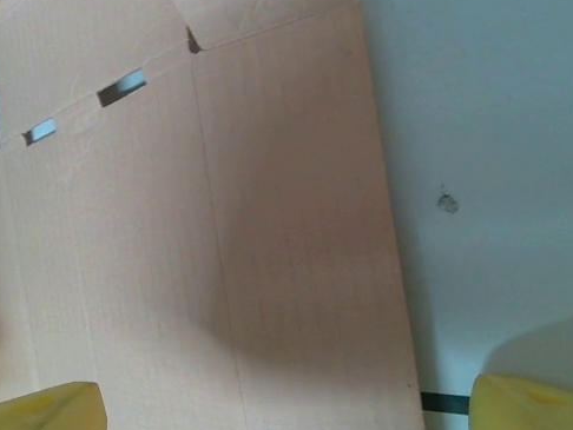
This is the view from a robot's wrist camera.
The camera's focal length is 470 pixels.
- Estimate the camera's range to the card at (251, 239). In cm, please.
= 11.7
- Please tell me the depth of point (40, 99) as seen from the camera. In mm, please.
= 154
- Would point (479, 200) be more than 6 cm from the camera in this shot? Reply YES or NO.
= YES
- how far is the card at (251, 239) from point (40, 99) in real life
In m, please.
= 0.094
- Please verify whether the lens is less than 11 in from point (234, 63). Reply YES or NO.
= YES
